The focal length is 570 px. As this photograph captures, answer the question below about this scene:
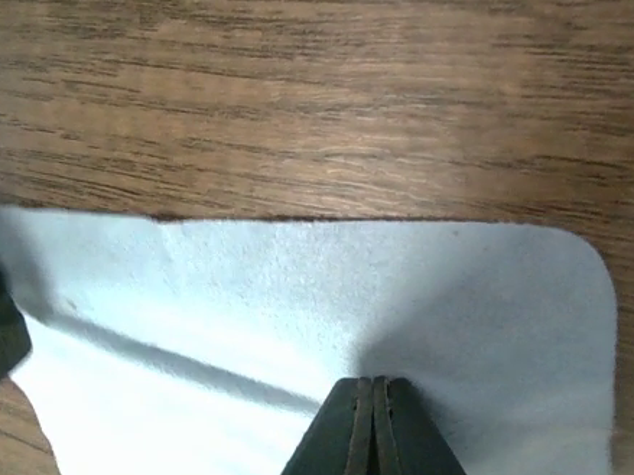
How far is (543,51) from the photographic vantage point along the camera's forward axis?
6.3 cm

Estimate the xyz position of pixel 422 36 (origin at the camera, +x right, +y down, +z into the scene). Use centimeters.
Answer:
(1.3, -2.5, 6.8)

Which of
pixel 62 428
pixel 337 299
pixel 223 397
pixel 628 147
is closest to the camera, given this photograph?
pixel 628 147

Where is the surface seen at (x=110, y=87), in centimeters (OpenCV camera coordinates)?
(-3.4, -2.5, 9.4)

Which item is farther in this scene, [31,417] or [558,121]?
[31,417]

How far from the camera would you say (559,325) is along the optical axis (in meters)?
0.077

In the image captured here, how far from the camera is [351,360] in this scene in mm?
97

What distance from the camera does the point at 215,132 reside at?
89 mm

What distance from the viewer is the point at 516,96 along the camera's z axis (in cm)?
6.6

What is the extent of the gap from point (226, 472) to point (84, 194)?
6.7 cm

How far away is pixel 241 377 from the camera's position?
4.36 inches

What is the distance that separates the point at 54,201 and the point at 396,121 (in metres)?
0.073

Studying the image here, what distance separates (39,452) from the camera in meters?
0.163

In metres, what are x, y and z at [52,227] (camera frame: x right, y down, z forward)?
(-0.052, -0.002, 0.116)

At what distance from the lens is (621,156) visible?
6.4cm

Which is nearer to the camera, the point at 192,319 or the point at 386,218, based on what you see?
the point at 386,218

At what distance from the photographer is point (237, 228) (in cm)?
9.5

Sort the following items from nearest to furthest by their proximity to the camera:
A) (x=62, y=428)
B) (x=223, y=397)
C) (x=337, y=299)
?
1. (x=337, y=299)
2. (x=223, y=397)
3. (x=62, y=428)

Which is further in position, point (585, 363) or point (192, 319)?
point (192, 319)

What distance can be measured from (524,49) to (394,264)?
3.6cm

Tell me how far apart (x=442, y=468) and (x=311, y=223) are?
1.58 inches
